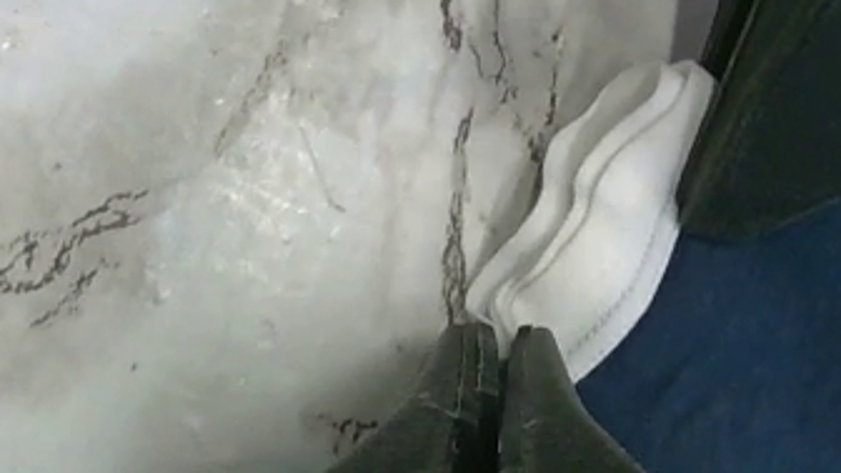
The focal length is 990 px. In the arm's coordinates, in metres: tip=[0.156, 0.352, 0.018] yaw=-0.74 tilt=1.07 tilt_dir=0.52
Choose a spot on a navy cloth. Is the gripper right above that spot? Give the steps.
Navy cloth: pixel (792, 381)
Where the gripper would land: (484, 353)
Gap right in the picture ≈ 0.056 m
Gap up in the picture ≈ -0.006 m
Picture right, in the arm's axes = (cos(yaw), sin(yaw)) = (cos(-0.74), sin(-0.74)) = (0.738, -0.674)
Picture up, in the arm's axes = (-sin(yaw), cos(yaw)) = (0.674, 0.738)
Move = gap right * picture right + gap up * picture up = 0.056 * (0.738, -0.674) + (-0.006) * (0.674, 0.738) = (0.037, -0.042) m
New position = tip + move = (0.156, 0.352) + (0.037, -0.042) = (0.193, 0.310) m
Length of the move = sqrt(0.037^2 + (-0.042)^2) = 0.056 m
Lined up (within 0.02 m)? 0.056 >= 0.02, so no
